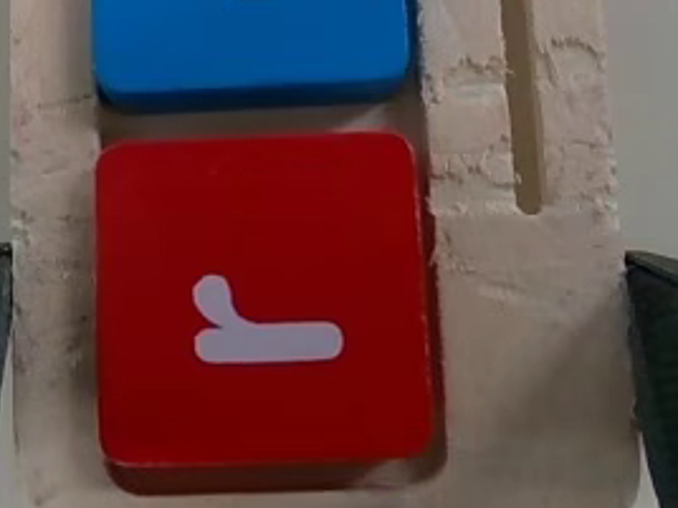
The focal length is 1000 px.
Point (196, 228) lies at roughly 9.6 centimetres from the camera.
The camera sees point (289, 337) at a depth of 9.5 centimetres.
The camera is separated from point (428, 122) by 10.3 centimetres.
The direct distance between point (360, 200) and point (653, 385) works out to 3.2 centimetres.
